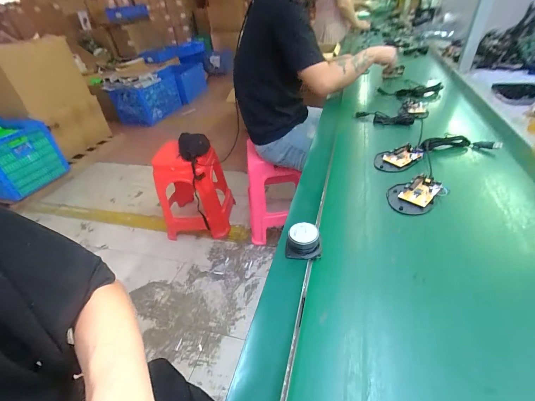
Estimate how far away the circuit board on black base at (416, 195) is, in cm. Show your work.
Edge pixels: (390, 207), (442, 185)
Actual size ≈ 9.8 cm
Apparent size = √((442 − 390)² + (207 − 185)²) = 56 px
Focal length ≈ 260 px
Distance from the camera = focal length × actual size ÷ apparent size = 260 × 9.8 ÷ 56 = 45.5 cm
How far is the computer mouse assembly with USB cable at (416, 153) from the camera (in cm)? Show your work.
Edge pixels: (376, 168), (494, 141)
Actual size ≈ 25.2 cm
Apparent size = √((494 − 376)² + (168 − 141)²) = 121 px
Distance from the camera = focal length × actual size ÷ apparent size = 260 × 25.2 ÷ 121 = 54.1 cm
